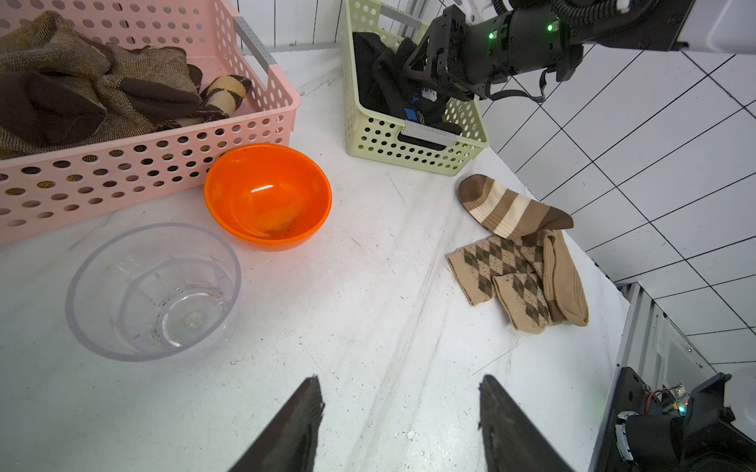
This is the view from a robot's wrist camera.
Question: Tell me if the striped sock seen at (511,209) is further right than the fingers. Return JSON.
Answer: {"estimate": true}

Question: Along the approach direction, how far must the gripper still advance to reach the tan sock seen at (566,281), in centimetres? Return JSON.
Answer: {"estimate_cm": 28.4}

Question: Work out how far the striped sock seen at (511,209) is from the camera's viewpoint. Report lengths in centimetres. Return JSON.
Answer: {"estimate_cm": 42.6}

Question: The tan sock seen at (566,281) is to the right of the end effector, true? Return JSON.
Answer: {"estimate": true}

